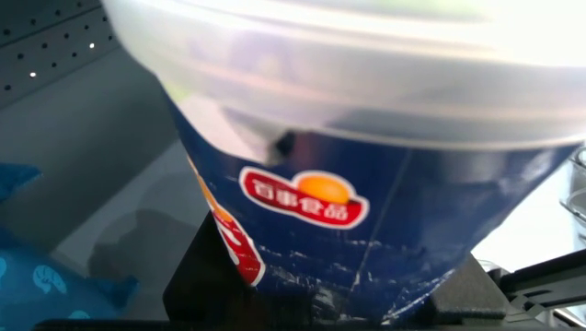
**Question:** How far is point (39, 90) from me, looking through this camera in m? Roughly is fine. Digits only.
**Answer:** 0.32

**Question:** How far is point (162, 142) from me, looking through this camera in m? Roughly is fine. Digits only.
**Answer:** 0.32

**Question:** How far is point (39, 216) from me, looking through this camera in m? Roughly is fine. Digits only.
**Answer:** 0.25

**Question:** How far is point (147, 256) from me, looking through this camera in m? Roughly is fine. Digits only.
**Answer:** 0.25

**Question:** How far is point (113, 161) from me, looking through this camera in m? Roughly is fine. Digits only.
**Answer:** 0.30

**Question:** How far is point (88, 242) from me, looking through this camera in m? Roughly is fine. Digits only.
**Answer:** 0.25

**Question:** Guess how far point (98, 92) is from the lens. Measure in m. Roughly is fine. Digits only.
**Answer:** 0.34

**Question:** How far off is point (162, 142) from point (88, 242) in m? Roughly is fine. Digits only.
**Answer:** 0.12

